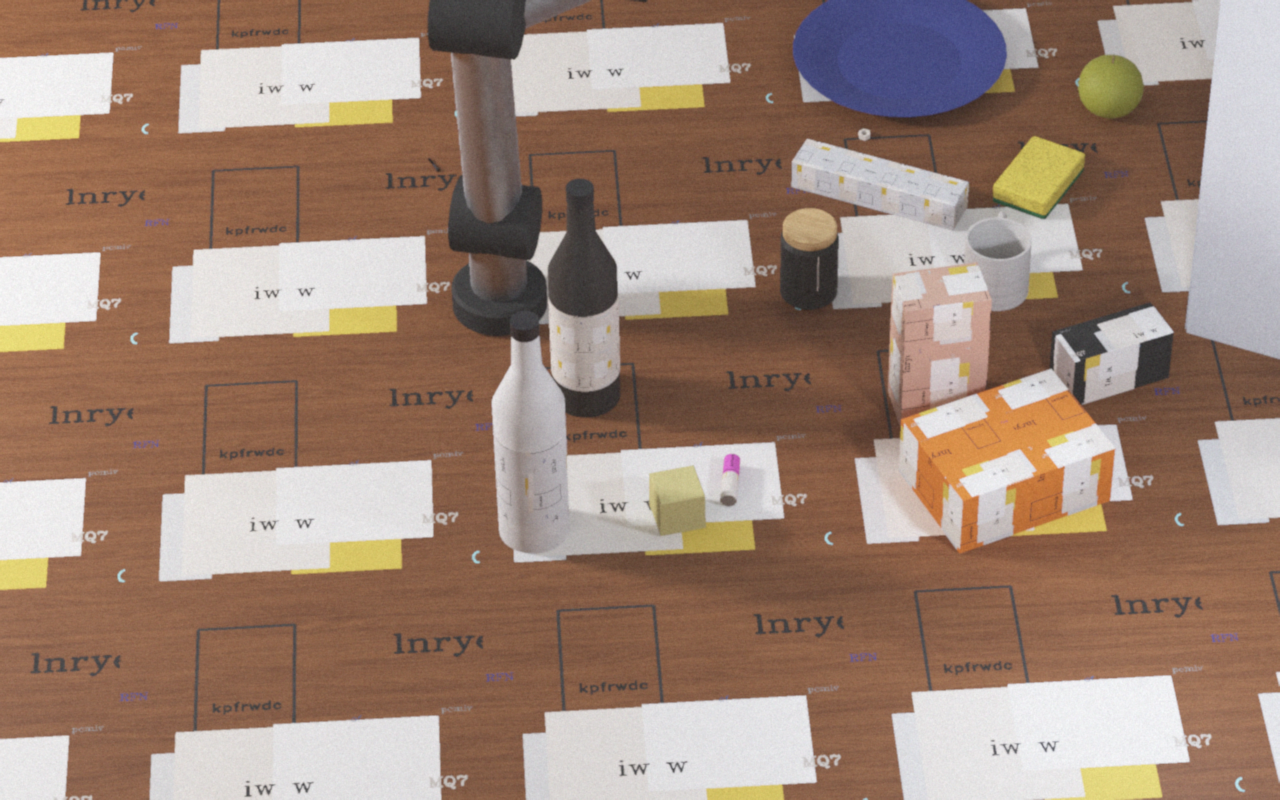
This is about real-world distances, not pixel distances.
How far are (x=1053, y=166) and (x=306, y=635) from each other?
1106 millimetres

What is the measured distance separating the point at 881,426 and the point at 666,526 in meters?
0.291

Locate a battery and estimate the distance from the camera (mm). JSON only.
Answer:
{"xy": [730, 480], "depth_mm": 4196}

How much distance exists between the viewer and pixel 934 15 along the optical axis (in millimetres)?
4806

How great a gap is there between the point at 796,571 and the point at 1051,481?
0.945 ft

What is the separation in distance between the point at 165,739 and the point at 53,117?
40.89 inches

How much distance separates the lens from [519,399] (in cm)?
400.9

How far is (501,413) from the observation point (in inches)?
158.48

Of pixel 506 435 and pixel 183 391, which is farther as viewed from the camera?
pixel 183 391

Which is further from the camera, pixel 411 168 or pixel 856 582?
pixel 411 168

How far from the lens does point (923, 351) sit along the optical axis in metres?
4.202

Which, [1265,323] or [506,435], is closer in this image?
[506,435]

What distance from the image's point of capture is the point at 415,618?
407.7 cm

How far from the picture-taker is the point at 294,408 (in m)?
4.317

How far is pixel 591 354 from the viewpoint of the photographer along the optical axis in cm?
423.5

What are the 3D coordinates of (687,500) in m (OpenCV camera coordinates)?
(0.051, 0.107, 4.133)

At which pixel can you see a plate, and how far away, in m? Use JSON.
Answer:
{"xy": [900, 54], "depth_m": 4.759}

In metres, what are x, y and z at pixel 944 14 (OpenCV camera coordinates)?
(0.377, -0.478, 4.804)

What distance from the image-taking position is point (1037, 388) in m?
4.204
